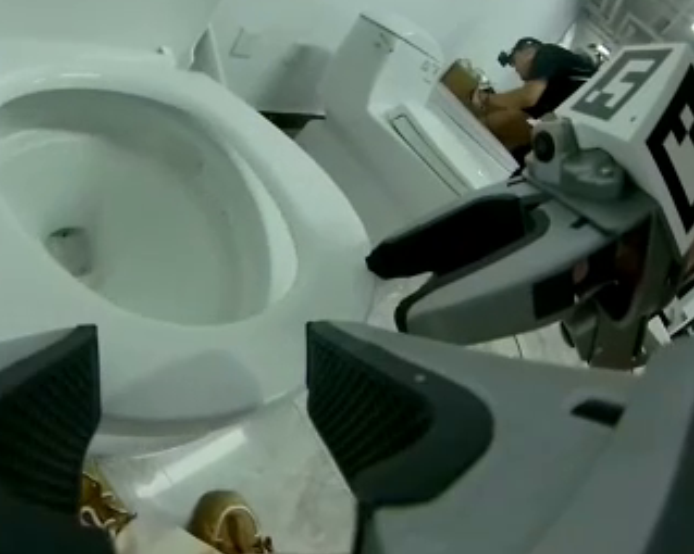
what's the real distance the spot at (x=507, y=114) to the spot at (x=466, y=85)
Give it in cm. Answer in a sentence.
The spot at (x=507, y=114) and the spot at (x=466, y=85) are 34.7cm apart.

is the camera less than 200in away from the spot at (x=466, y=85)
yes

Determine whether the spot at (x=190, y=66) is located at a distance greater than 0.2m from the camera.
yes

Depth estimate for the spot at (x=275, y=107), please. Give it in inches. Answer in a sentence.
The spot at (x=275, y=107) lies at roughly 47.0in from the camera.

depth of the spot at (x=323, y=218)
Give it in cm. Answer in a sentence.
Measured from the camera, the spot at (x=323, y=218) is 19.5cm away.

